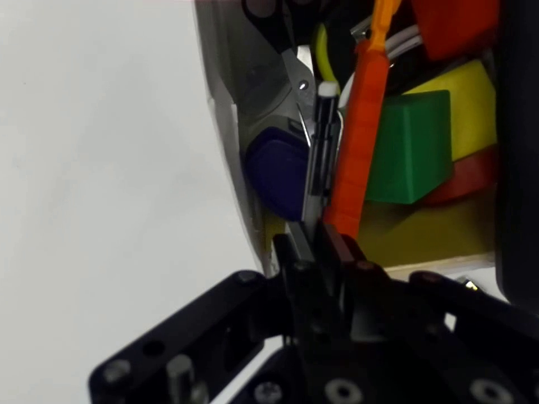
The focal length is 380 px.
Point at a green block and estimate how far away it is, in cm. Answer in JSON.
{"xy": [412, 164], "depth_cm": 18.8}
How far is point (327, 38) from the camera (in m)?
0.230
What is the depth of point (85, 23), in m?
0.266
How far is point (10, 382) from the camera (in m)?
0.459
